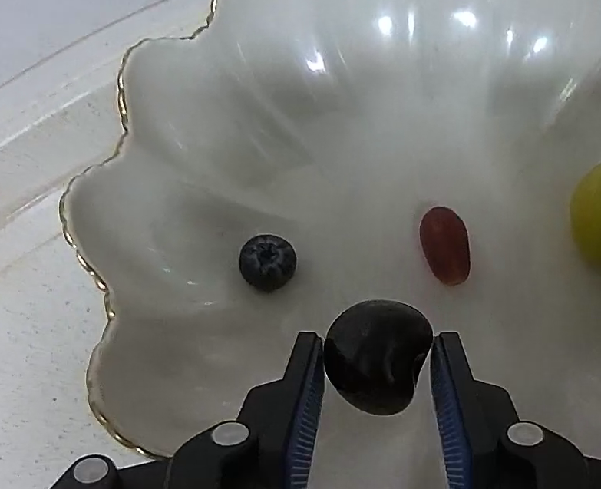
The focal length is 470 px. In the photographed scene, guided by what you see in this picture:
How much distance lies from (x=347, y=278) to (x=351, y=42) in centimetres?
11.2

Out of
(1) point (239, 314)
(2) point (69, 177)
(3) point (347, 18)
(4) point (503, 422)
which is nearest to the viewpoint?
(4) point (503, 422)

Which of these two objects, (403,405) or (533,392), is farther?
(533,392)

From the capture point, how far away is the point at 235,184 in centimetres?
19.7

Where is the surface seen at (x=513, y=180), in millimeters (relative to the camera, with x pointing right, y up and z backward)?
(100, 30, -204)

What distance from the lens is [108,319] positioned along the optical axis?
134mm

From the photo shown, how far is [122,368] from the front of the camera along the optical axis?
12.6cm

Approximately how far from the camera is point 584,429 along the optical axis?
150mm

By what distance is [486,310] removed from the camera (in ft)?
0.593

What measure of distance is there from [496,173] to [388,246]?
6.6 centimetres

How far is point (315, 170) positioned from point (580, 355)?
141mm

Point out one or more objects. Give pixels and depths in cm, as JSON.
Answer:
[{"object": "scalloped white dish", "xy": [383, 74], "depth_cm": 21.9}, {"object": "red grape", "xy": [446, 254], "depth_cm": 17.8}, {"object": "blueberry", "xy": [268, 262], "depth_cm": 18.0}]

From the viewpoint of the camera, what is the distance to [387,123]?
219mm

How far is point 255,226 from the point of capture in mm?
195

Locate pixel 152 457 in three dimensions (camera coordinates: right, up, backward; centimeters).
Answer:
(-4.1, -5.5, -11.1)

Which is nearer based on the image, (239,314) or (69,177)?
(239,314)

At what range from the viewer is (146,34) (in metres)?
0.200

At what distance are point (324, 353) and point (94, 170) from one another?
3.80 inches
